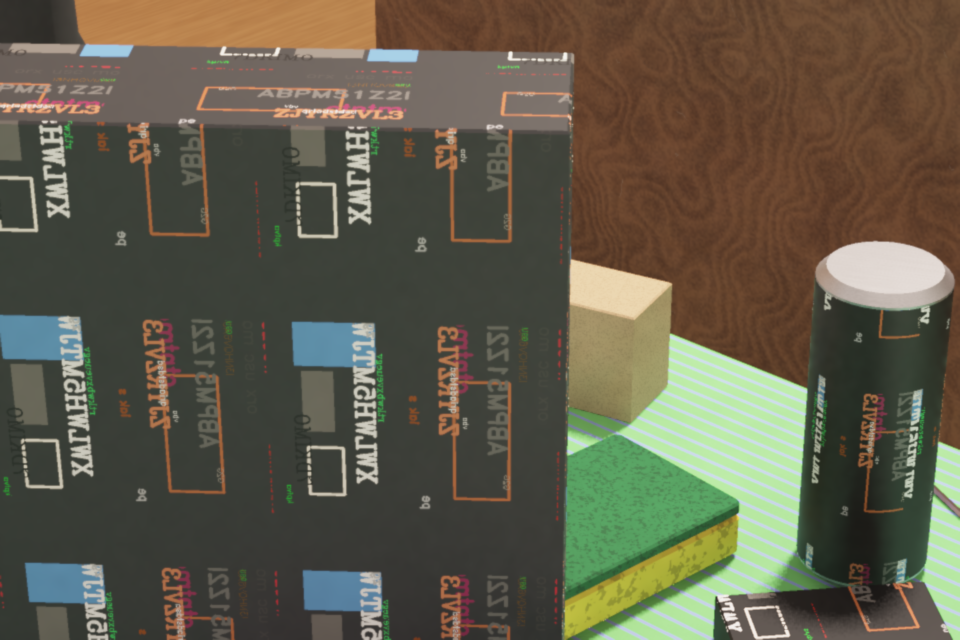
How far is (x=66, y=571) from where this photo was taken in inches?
28.84

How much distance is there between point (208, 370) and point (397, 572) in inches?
3.43

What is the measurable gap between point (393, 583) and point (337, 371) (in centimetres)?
7.5

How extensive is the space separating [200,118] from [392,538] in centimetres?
14.3

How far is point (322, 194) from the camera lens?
26.33 inches

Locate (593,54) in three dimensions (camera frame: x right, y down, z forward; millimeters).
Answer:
(66, -155, 1395)

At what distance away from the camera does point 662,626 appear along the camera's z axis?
94.0 centimetres

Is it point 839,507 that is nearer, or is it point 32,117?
point 32,117

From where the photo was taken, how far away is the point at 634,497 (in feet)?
3.201

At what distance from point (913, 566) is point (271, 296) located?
1.233ft

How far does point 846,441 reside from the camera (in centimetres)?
92.9

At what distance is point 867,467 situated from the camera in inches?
36.65

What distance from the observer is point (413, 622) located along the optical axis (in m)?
0.734

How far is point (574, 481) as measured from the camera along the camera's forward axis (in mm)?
987

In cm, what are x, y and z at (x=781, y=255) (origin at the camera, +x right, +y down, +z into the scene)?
(17.0, -3.6, 134.9)

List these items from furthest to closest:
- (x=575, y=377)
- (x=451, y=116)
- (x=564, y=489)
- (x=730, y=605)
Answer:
(x=575, y=377) > (x=730, y=605) > (x=564, y=489) > (x=451, y=116)
